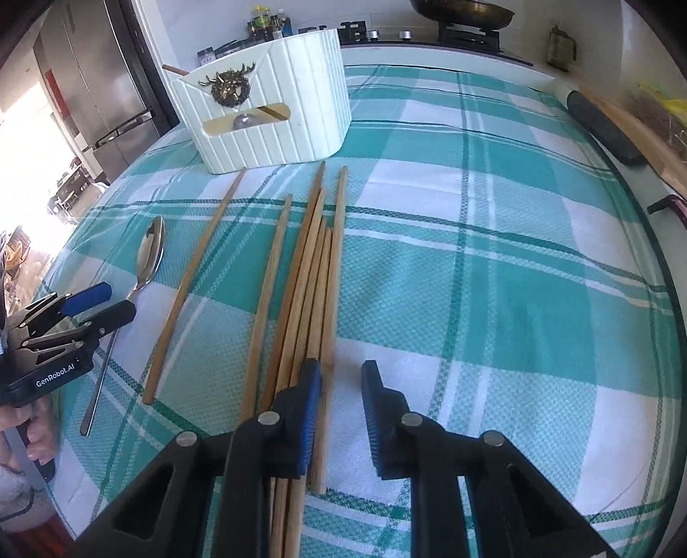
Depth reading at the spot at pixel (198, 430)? about 11.6cm
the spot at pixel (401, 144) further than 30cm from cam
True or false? false
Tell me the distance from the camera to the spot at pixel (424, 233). about 17.4cm
